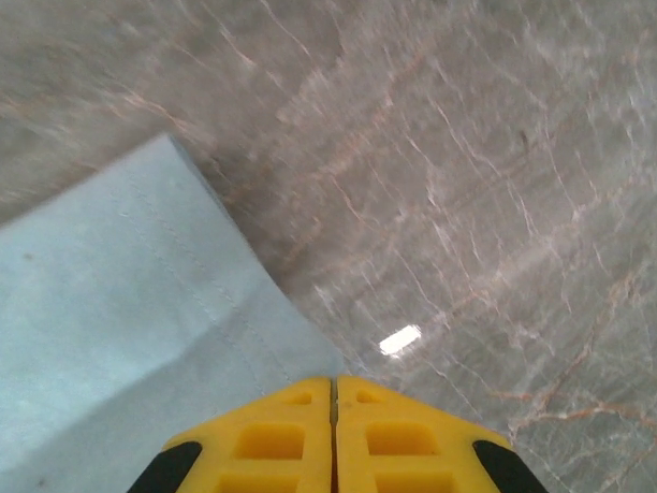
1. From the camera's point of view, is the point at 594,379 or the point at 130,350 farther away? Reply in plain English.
The point at 594,379 is more distant.
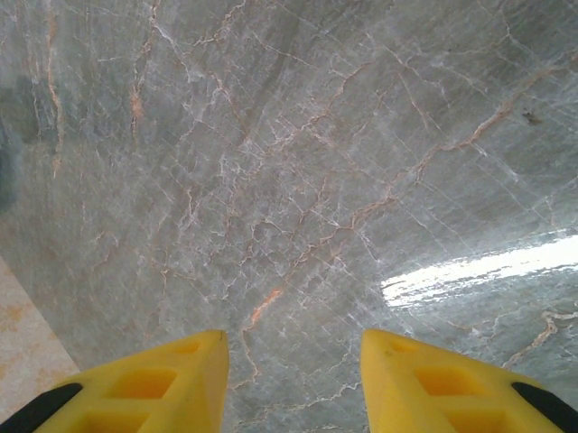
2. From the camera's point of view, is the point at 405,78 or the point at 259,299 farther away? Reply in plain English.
The point at 259,299 is more distant.
